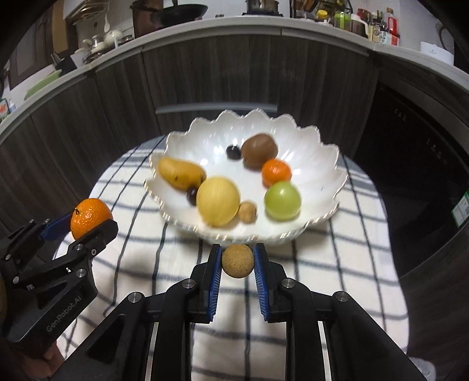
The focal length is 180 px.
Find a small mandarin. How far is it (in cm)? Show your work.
Position in the image: (276, 173)
Edges: (261, 176), (289, 166)
Size in pixels = √((289 − 261)² + (176 − 166)²) = 30 px
True size ≈ 4.5 cm
Distance = focal length × true size ÷ size in pixels = 180 × 4.5 ÷ 30 = 27.0 cm
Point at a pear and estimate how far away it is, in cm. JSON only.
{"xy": [180, 173], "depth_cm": 24.9}
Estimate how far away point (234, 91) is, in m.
0.654
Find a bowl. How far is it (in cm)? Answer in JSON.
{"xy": [322, 152], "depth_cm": 26.3}
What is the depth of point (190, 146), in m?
0.314
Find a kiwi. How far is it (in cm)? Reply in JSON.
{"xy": [259, 151], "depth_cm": 28.1}
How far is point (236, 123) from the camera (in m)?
0.341
